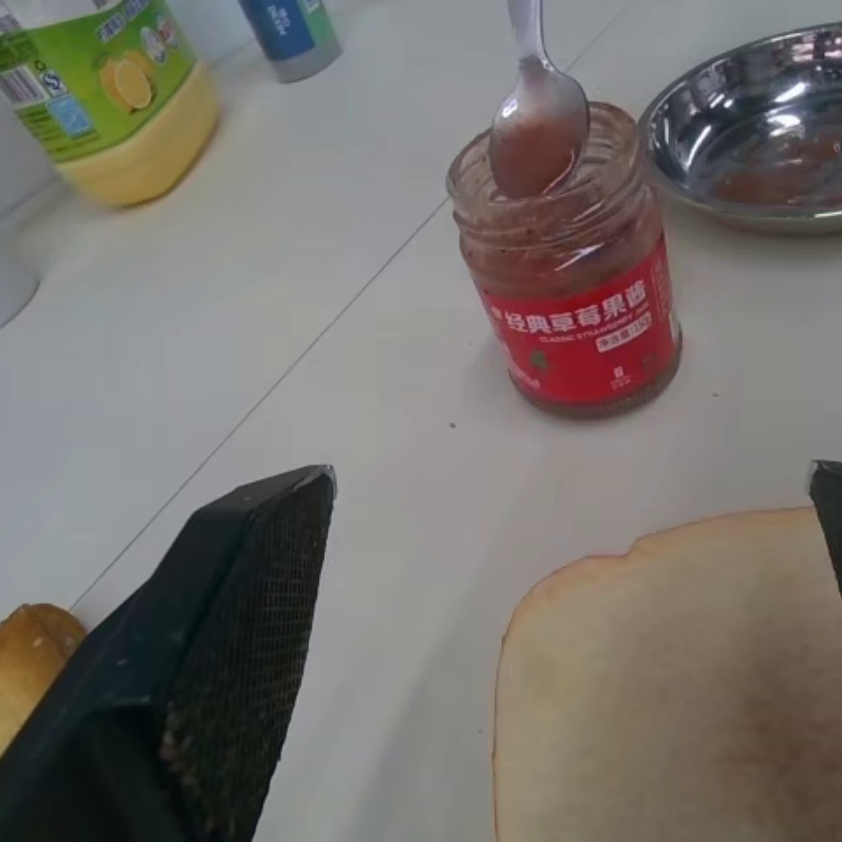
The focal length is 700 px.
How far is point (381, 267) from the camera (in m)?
0.313
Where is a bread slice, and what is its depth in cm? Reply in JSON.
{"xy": [685, 697], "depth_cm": 14.3}
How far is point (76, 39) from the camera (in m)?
0.375
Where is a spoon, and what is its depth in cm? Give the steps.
Position in the image: (541, 127)
Edge pixels: (507, 96), (587, 107)
Span in pixels = √((587 - 507)² + (107 - 96)²) = 81 px
Real span ≈ 2.1 cm
Distance from the camera = focal length · real span / span in pixels = 700 · 2.1 / 81 = 18.1 cm
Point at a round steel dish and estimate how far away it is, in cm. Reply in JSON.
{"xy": [834, 127], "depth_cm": 28.2}
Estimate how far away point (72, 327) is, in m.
0.365
